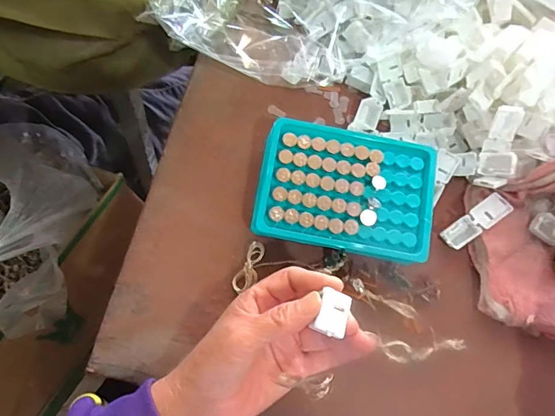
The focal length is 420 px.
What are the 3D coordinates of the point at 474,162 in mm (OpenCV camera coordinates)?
(167, -39, 393)

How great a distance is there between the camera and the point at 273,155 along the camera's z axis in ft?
1.120

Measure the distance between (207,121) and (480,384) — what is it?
309 millimetres

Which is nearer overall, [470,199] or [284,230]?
[284,230]

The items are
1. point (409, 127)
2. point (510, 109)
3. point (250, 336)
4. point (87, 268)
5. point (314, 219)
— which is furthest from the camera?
point (87, 268)

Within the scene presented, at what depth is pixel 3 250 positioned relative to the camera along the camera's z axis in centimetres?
37.2

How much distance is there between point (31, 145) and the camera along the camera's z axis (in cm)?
64.8

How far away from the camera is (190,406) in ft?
0.849

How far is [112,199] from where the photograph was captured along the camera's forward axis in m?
0.587

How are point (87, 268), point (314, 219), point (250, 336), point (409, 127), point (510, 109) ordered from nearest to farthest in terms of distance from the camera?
1. point (250, 336)
2. point (314, 219)
3. point (510, 109)
4. point (409, 127)
5. point (87, 268)

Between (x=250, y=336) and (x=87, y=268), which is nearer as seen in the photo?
(x=250, y=336)

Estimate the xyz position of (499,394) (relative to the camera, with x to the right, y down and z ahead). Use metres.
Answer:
(0.165, 0.142, 0.338)

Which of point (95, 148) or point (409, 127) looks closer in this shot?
point (409, 127)

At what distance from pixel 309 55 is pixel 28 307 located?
1.367ft

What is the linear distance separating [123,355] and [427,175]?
27.7cm

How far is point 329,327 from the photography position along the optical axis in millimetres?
256

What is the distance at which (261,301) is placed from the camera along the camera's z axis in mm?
291

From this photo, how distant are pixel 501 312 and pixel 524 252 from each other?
0.193 feet

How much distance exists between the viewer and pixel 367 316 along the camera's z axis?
34.4 centimetres

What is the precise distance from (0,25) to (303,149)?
1.368 ft

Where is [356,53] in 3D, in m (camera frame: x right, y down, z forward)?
(0.073, -0.148, 0.424)

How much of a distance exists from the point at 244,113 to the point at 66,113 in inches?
21.89

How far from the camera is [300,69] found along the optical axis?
41.3 centimetres
